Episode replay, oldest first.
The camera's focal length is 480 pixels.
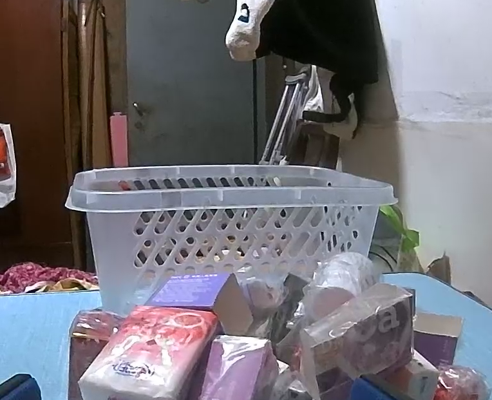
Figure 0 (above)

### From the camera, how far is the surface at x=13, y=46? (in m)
2.2

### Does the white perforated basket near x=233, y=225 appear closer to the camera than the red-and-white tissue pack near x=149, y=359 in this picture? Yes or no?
no

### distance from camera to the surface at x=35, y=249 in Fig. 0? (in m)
2.3

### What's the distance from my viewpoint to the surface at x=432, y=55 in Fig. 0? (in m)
1.2

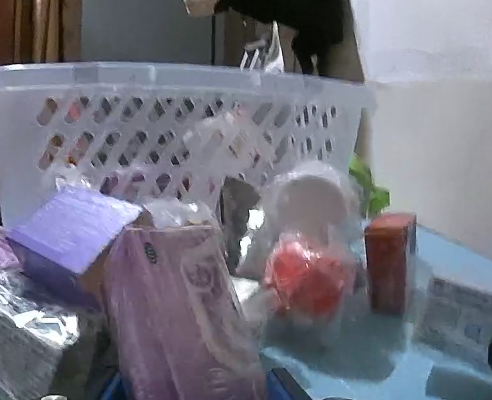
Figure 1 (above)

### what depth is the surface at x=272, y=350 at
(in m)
0.2

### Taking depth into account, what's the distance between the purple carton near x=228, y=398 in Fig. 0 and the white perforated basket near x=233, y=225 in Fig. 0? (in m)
0.2

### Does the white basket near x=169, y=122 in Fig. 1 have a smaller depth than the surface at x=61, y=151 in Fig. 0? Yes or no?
yes

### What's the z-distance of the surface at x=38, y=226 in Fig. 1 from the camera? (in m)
0.2

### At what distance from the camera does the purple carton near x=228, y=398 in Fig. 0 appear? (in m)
0.2

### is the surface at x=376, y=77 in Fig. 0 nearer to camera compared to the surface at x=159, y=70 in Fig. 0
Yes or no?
yes

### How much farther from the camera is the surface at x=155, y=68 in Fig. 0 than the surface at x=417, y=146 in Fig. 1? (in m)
1.6

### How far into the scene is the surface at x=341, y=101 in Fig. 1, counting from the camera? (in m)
0.3

